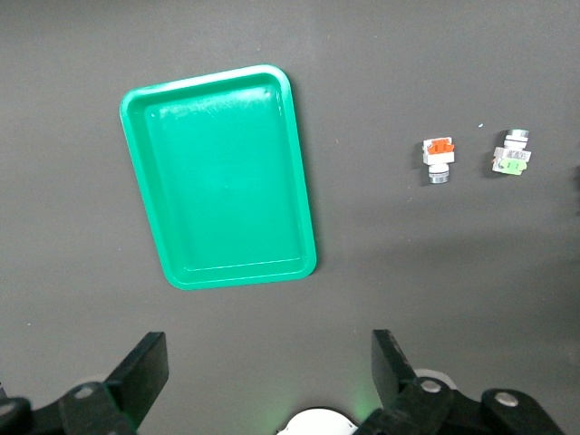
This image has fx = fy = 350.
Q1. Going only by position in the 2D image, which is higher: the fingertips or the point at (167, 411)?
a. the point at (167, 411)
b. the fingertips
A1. b.

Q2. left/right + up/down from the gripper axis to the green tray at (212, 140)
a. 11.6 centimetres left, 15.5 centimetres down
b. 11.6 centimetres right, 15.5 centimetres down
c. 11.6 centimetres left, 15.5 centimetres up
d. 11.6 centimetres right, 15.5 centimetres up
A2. c.

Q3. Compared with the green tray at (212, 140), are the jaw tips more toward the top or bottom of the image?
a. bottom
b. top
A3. a.

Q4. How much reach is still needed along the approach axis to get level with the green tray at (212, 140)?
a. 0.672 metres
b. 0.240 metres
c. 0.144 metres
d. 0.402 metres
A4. d.

